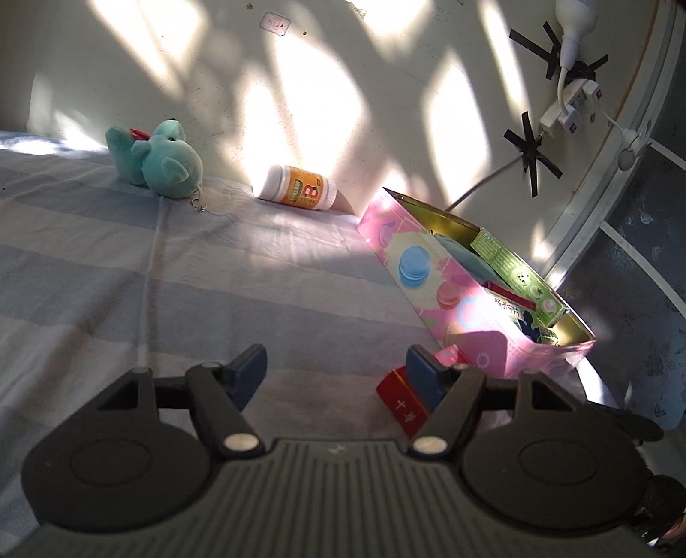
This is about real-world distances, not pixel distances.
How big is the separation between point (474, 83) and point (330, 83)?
23.5 centimetres

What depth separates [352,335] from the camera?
0.255 meters

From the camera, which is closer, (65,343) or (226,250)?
(65,343)

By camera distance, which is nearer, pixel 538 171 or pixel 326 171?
pixel 326 171

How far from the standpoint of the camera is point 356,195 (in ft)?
1.606

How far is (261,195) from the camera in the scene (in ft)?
1.271

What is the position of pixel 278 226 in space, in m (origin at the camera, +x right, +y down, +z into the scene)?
(-0.063, -0.056, 0.350)

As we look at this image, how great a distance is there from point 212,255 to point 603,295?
0.826m

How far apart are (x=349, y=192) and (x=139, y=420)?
458mm

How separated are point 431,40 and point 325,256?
0.343m

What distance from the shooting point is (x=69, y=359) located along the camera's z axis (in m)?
0.123

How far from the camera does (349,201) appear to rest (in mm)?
494

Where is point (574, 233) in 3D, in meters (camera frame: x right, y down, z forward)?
(0.616, -0.111, 0.649)

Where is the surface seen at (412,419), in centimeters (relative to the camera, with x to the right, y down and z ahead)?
(5.0, 9.2, 18.8)

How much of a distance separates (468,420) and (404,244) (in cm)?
31.0

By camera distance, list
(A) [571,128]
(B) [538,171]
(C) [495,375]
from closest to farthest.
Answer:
(C) [495,375]
(A) [571,128]
(B) [538,171]

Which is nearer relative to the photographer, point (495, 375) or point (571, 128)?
point (495, 375)

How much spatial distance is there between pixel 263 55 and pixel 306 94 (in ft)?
0.261

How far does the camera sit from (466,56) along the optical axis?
14.58 inches

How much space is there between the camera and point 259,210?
0.365m

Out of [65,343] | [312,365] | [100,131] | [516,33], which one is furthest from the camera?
[516,33]

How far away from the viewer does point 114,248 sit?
0.661 ft

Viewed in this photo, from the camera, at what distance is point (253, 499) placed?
0.148 ft
